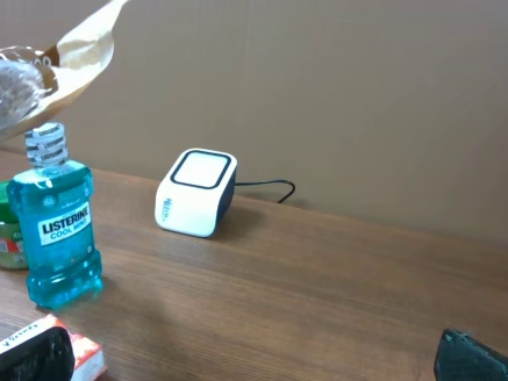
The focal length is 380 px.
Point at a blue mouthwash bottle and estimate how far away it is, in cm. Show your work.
Pixel: (50, 191)
Edge pixels: (19, 222), (90, 207)
Span in the image = sqrt((90 - 19)^2 + (222 - 207)^2) = 73 px
Real span: about 6.3 cm
Depth = focal length * real span / span in the image = 380 * 6.3 / 73 = 32.8 cm
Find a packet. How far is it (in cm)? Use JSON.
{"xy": [76, 59], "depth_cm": 21.0}
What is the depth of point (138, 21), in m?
0.617
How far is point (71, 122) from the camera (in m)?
0.718
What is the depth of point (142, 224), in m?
0.540
